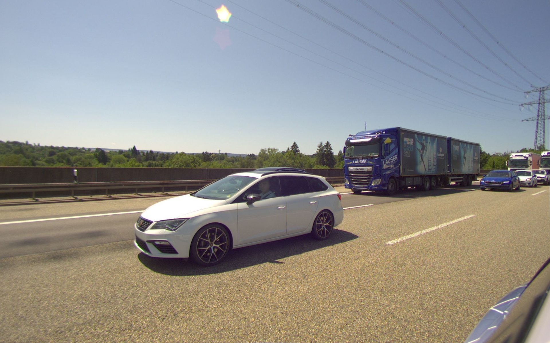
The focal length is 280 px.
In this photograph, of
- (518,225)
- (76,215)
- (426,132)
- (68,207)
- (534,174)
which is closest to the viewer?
(518,225)

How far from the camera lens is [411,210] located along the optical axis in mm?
10289

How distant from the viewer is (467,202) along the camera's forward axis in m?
12.9

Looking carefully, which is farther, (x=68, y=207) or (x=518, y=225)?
(x=68, y=207)

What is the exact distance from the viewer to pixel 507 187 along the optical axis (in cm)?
1930

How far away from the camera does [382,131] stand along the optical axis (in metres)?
16.3

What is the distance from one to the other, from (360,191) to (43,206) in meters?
15.9

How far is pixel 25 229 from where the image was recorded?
6729 millimetres

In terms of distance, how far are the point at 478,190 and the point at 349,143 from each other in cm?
1031

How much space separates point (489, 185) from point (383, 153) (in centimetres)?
1031

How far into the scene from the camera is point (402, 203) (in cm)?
1242

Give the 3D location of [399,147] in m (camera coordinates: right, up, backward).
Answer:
(7.66, 1.17, -16.96)

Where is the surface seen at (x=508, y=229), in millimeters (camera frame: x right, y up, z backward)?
(5940, -1481, -7112)

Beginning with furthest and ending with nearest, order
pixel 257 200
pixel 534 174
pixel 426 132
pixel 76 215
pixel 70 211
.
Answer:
pixel 534 174 > pixel 426 132 > pixel 70 211 > pixel 76 215 > pixel 257 200

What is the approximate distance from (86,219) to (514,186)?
81.1ft

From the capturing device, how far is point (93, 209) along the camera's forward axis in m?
9.90

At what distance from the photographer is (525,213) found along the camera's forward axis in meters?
9.67

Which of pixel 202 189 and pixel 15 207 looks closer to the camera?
pixel 202 189

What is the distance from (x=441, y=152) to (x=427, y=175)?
2.71m

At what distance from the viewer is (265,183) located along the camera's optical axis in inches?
221

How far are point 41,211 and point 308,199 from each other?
922 centimetres

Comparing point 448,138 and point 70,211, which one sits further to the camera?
point 448,138

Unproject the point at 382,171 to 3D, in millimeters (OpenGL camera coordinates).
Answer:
(6115, -195, -15579)
